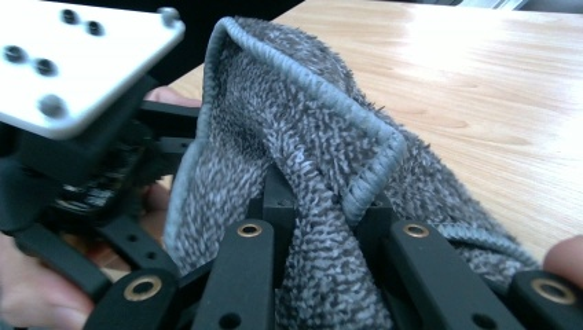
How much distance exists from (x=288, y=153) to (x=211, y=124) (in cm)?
5.5

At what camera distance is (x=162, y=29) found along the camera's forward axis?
0.093m

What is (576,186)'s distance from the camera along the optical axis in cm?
21.7

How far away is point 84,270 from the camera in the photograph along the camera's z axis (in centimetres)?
9.9

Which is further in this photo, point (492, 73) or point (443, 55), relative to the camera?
point (443, 55)

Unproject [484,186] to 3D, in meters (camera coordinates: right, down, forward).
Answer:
(0.153, 0.017, 0.234)

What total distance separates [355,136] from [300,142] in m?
0.016

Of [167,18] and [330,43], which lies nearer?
[167,18]

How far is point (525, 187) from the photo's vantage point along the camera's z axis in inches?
8.86

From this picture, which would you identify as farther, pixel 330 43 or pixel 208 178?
pixel 330 43

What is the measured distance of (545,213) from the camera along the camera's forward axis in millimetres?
208

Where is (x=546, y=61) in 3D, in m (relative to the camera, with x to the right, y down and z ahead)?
(0.274, -0.111, 0.318)

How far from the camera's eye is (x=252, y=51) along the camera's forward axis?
0.363ft

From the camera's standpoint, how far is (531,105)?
280 millimetres

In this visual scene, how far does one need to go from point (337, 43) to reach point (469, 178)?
302mm

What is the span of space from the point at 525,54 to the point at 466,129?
0.483ft

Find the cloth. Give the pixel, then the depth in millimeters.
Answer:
[303, 138], 88 millimeters

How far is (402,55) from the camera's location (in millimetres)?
391
